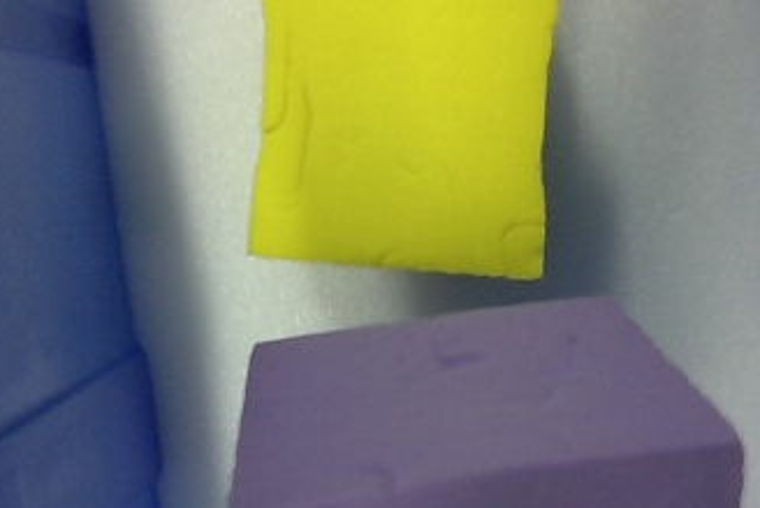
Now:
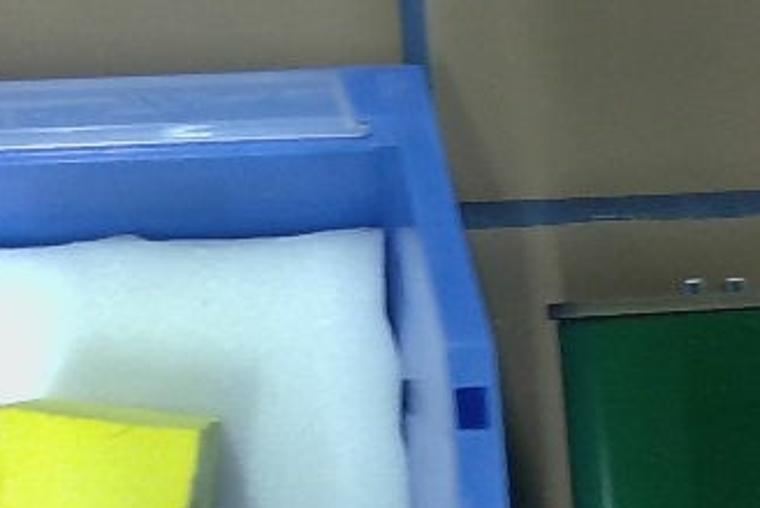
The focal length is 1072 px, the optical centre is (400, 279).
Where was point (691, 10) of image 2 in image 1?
out of view
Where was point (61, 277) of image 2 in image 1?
out of view
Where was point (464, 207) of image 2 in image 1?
out of view
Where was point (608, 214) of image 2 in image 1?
out of view
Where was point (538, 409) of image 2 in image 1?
out of view
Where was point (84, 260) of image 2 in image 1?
out of view
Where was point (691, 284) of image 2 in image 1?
out of view
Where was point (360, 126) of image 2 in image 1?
out of view
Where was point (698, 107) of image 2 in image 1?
out of view
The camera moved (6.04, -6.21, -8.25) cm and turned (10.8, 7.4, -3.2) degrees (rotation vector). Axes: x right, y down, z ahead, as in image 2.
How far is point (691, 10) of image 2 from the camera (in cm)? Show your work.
In image 1: out of view, so can't triangulate
Estimated depth: about 40.8 cm
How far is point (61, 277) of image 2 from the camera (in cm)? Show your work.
In image 1: out of view, so can't triangulate
Estimated depth: about 35.2 cm
